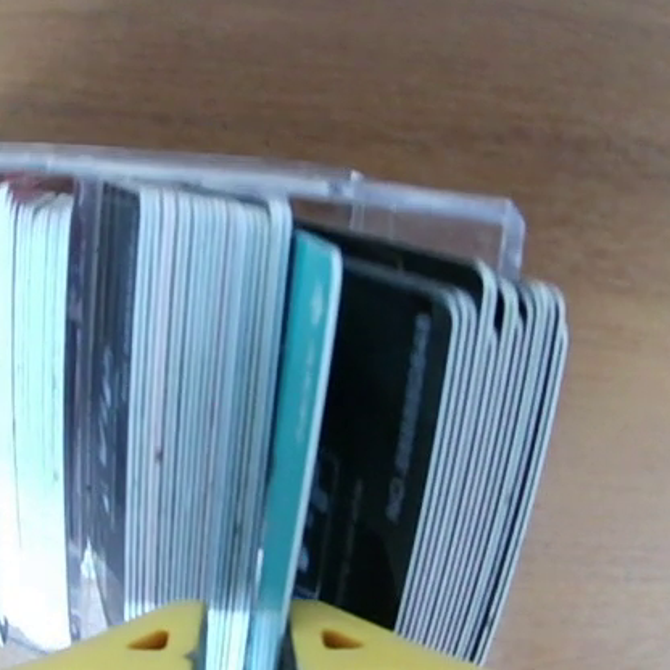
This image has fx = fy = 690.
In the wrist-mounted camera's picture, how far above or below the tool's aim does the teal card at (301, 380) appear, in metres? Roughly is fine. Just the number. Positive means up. +0.03
